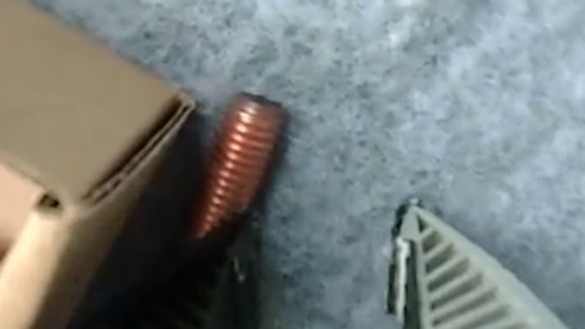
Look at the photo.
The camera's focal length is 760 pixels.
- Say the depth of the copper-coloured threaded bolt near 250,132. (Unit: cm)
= 11.8
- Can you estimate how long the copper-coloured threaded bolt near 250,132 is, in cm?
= 2.3
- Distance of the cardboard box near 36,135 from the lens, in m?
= 0.087
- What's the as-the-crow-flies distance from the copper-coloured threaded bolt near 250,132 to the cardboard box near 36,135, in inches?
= 1.5
